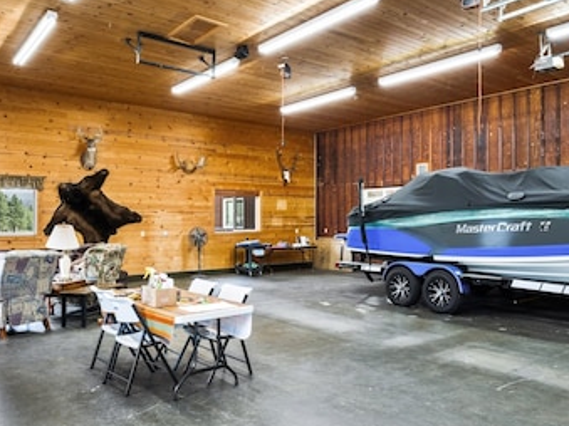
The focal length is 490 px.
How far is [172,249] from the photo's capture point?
1164 centimetres

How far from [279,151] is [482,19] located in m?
7.77

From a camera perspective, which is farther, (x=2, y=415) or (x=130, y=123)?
(x=130, y=123)

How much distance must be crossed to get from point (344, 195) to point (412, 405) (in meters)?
9.94

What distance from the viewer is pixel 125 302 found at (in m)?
4.06

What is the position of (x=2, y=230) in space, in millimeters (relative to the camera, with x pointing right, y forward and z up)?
(-5365, 9498, -356)

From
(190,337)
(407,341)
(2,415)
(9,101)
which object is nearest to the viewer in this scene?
(2,415)

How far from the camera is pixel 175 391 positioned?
3.87m

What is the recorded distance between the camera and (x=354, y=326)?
21.0 feet

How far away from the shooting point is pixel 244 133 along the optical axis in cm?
1293

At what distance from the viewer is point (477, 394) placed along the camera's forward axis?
3.86 m

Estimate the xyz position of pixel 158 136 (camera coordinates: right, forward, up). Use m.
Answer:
(-2.88, 11.43, 1.74)

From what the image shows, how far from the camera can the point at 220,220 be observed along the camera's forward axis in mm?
12775

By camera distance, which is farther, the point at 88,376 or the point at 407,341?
the point at 407,341

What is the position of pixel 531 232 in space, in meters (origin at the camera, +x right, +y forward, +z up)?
(3.34, 6.46, -0.27)

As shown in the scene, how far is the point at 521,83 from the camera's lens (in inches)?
364

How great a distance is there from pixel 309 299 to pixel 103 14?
5355 millimetres

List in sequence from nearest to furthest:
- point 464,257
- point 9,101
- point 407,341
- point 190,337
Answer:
point 190,337 → point 407,341 → point 464,257 → point 9,101

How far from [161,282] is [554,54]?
22.8 ft

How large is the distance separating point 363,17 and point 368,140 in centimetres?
660

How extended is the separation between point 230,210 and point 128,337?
8.97m

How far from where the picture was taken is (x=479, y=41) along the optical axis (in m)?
7.12

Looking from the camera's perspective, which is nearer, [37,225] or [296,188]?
[37,225]
